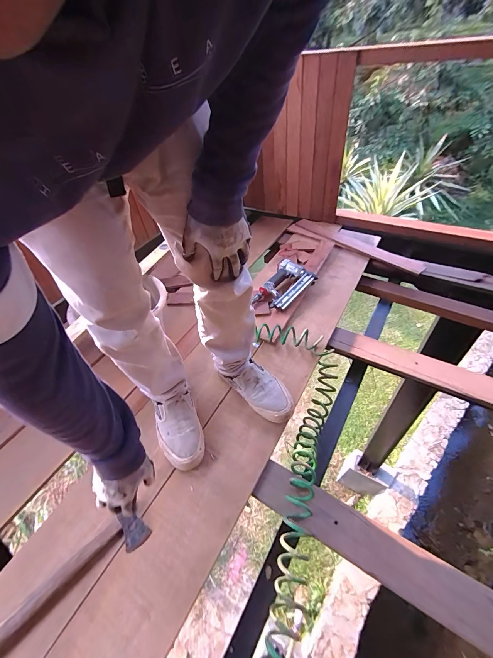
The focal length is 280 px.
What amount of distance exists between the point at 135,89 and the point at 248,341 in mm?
586

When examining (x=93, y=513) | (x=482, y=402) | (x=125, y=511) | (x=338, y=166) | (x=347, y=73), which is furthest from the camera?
(x=338, y=166)

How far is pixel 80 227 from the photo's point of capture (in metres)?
0.41

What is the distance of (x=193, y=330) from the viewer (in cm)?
107.8

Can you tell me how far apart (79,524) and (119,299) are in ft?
1.74

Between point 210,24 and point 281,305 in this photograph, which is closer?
point 210,24

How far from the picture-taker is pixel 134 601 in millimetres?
542

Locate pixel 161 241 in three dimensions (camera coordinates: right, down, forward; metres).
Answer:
(-0.305, -0.313, 1.015)

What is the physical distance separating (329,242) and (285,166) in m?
0.47

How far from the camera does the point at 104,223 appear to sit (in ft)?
1.43

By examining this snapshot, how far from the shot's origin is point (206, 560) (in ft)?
1.90

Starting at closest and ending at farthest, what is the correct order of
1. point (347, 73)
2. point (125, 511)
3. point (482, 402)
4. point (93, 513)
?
point (125, 511)
point (93, 513)
point (482, 402)
point (347, 73)

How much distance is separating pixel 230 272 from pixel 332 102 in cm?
106.3

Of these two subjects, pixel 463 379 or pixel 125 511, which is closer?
pixel 125 511

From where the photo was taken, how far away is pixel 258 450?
27.88 inches

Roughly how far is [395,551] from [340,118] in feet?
4.70

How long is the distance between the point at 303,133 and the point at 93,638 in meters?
1.74

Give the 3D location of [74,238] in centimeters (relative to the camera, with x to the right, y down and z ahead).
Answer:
(-24.8, -13.1, 40.8)

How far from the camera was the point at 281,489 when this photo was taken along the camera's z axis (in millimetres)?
653

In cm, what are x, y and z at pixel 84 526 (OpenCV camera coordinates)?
(-35.5, 43.4, 62.1)

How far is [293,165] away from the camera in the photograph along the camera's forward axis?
4.615 feet

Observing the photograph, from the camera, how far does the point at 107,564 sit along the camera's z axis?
0.58 m

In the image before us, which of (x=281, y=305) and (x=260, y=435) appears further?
(x=281, y=305)
